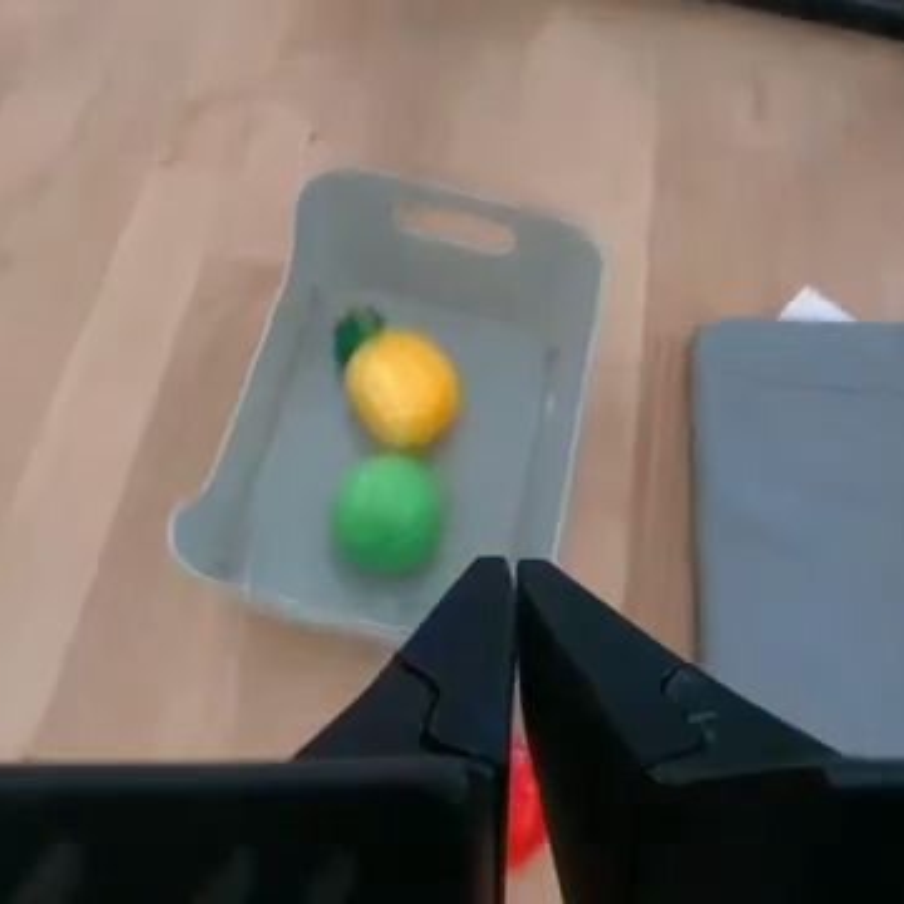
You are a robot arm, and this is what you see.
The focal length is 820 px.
**Question:** Could you estimate how far the green ball near 385,500 is from the camera in millimetres? Digits only.
**Answer:** 331

**Question:** Check whether the green ball near 385,500 measures more than 20 millimeters from side to side.
**Answer:** Yes

